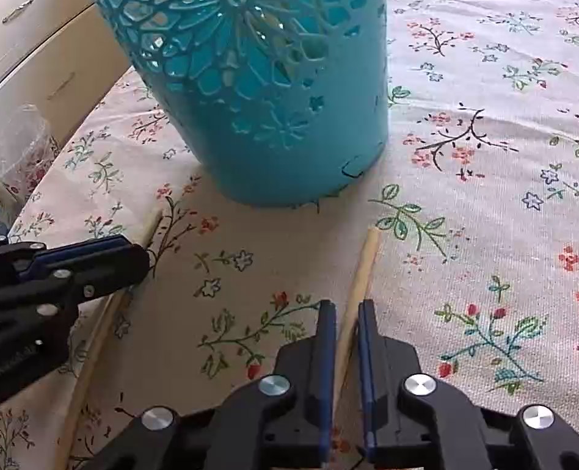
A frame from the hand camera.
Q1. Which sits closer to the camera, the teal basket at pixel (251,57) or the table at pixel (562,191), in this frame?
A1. the teal basket

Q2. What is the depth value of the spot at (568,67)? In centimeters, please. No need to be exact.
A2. 18 cm

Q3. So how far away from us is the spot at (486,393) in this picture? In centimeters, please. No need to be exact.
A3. 10 cm

